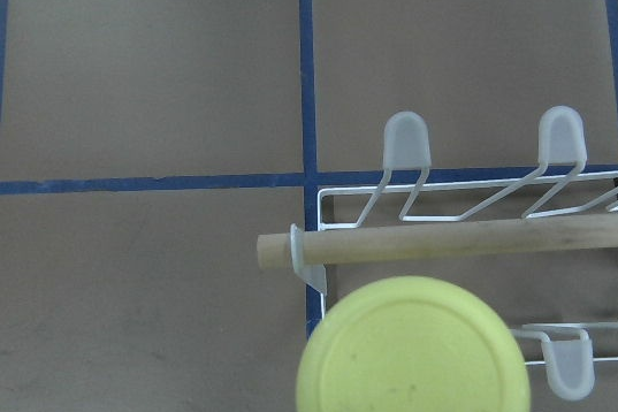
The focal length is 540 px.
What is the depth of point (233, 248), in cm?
38.4
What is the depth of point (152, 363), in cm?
37.3
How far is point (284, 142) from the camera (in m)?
0.40
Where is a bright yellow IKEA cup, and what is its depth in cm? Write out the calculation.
Pixel: (412, 383)
Edges: (297, 397), (529, 397)
Apparent size = 529 - 297 = 232 px
True size: about 5.9 cm
Depth = focal length * true size / apparent size = 540 * 5.9 / 232 = 13.7 cm
